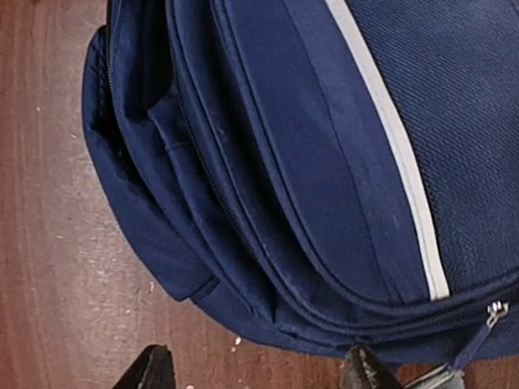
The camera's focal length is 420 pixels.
The bag located at [362, 77]: how far in front of the fingers, along the direction the hand points (centimeters)? Roughly is fine. Spell it out.
Twelve centimetres.
Give the two-axis move, ignoring depth, that centers the gripper on the bag located at [362, 77]. [centimeters] Roughly is fine. Spell it out.
Right five centimetres / up four centimetres.
